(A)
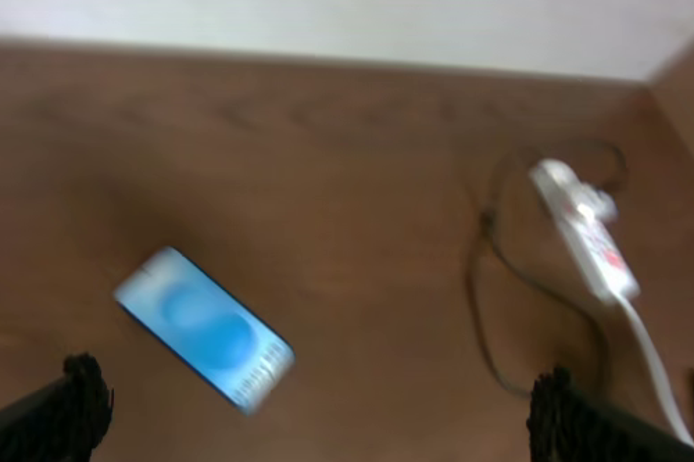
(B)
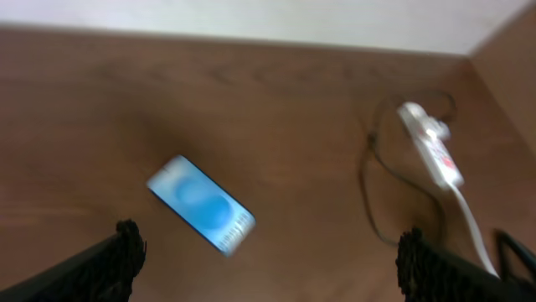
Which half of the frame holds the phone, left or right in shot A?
left
